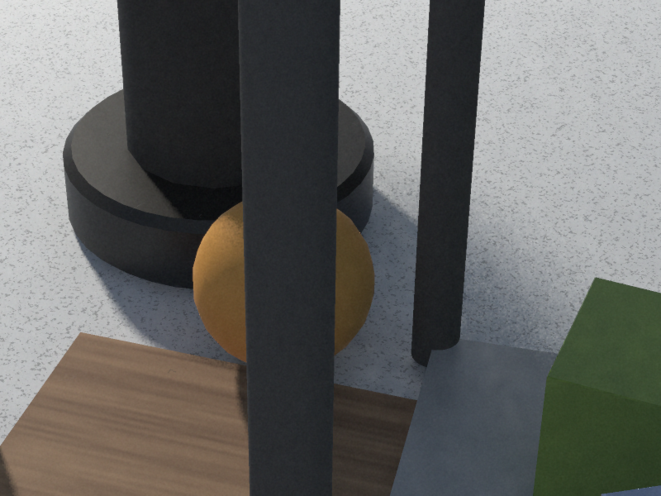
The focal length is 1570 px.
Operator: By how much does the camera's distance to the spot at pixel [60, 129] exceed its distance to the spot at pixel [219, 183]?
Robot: about 10.7 cm
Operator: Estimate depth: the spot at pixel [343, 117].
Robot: about 70.6 cm
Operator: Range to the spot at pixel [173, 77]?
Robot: about 63.0 cm
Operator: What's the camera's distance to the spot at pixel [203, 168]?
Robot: about 65.2 cm
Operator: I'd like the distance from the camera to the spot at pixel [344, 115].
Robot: about 70.8 cm
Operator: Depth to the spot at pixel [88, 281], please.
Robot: about 66.1 cm
